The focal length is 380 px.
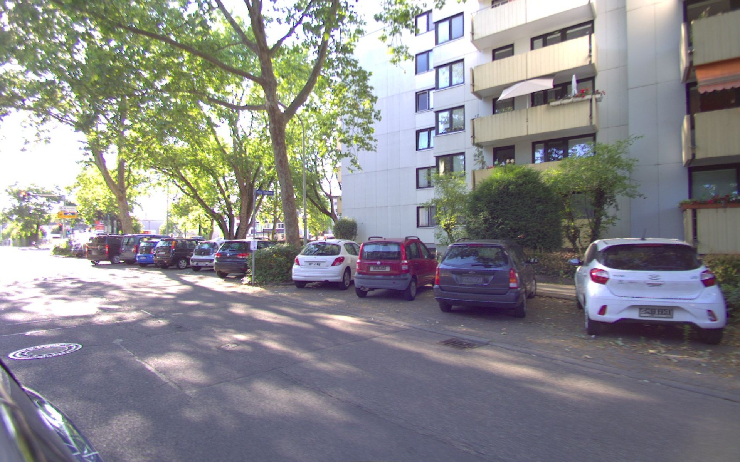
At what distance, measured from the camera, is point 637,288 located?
5.43m

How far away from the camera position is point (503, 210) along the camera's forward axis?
13.5 meters

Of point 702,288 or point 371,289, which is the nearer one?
point 702,288

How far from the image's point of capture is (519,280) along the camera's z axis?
672 cm

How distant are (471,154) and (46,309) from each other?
66.4 ft

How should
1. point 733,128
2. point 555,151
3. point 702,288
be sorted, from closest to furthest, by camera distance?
1. point 702,288
2. point 733,128
3. point 555,151

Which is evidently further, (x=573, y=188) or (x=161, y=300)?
(x=573, y=188)

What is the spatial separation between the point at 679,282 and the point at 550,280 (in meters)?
6.72

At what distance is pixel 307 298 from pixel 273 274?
255 cm

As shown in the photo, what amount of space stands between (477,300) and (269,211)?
181ft

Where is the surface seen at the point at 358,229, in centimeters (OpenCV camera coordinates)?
(-45, -5, 3108)

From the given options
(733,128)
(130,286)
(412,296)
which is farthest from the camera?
(130,286)

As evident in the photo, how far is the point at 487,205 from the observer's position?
13738 millimetres

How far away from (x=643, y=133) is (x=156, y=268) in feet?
71.4

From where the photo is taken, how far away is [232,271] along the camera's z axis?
47.3 ft

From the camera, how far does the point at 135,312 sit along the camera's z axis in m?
9.02

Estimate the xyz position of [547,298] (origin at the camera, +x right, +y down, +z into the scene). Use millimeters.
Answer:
(4854, 1791, 10192)

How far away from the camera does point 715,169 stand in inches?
486

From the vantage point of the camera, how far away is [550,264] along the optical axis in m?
11.8

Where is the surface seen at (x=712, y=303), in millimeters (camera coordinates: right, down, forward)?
(4670, 966, 5157)

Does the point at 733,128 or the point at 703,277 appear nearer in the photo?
the point at 703,277

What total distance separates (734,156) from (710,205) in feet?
4.69

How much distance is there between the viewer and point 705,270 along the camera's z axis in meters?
5.34
